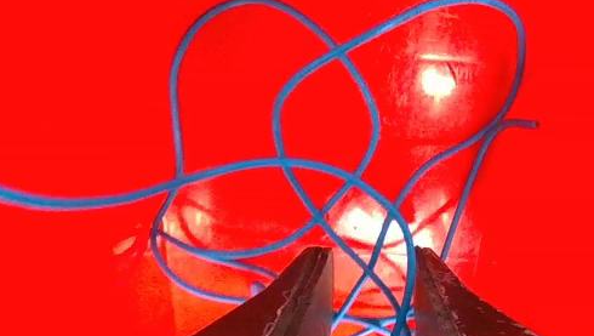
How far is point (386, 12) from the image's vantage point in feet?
0.427

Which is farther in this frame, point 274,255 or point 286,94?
point 274,255

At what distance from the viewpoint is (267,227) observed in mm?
158

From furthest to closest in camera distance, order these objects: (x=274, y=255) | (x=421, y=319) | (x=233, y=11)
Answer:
(x=274, y=255), (x=233, y=11), (x=421, y=319)

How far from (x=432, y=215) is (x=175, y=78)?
79 millimetres

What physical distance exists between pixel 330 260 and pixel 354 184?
23 millimetres

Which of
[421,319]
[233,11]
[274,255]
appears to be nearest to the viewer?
[421,319]

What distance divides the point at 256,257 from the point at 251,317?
0.068m

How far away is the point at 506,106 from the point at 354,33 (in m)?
0.044

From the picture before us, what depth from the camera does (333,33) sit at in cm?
13.4

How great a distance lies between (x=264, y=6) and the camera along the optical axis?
13.3cm

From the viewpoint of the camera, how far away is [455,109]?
13.7 cm

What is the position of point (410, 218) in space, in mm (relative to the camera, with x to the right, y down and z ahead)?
(34, 15, 152)

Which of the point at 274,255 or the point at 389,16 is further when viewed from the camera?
the point at 274,255

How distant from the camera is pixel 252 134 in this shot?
147 mm

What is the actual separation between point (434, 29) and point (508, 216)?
0.181ft

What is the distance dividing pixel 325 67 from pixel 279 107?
1.6 centimetres

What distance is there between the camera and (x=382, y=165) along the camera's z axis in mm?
146

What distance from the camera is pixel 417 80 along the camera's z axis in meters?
0.136

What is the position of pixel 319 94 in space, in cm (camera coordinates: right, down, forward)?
(0.6, -1.9, 14.1)

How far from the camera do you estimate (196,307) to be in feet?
0.552

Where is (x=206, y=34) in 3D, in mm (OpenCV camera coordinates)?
(-22, -33, 137)
